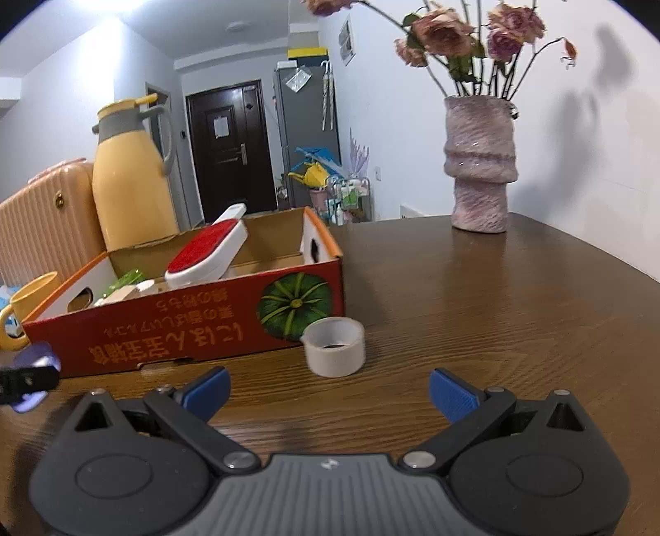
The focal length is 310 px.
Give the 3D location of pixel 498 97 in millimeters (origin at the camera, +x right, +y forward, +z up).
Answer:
(270, 361, 324)

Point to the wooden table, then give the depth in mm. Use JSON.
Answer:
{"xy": [495, 309], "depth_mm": 269}

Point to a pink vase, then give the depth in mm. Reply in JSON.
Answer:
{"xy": [480, 164], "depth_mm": 418}

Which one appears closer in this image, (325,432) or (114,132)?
(325,432)

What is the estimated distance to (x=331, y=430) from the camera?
0.569 feet

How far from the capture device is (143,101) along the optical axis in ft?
1.176

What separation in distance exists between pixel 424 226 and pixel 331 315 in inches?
14.60

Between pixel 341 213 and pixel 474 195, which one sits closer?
pixel 474 195

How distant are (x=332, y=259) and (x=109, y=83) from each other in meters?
3.056

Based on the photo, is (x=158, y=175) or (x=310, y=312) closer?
(x=310, y=312)

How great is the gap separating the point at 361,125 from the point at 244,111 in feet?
9.446

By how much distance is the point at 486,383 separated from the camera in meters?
0.189

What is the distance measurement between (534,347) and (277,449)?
0.690 ft

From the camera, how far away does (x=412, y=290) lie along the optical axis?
0.321 m

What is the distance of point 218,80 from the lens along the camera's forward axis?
347.0 cm

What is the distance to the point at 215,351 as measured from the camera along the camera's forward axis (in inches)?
9.38

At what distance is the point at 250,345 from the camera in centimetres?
24.2

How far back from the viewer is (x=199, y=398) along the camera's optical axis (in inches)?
3.91

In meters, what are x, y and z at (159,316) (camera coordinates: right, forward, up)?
(-0.134, 0.213, -0.014)
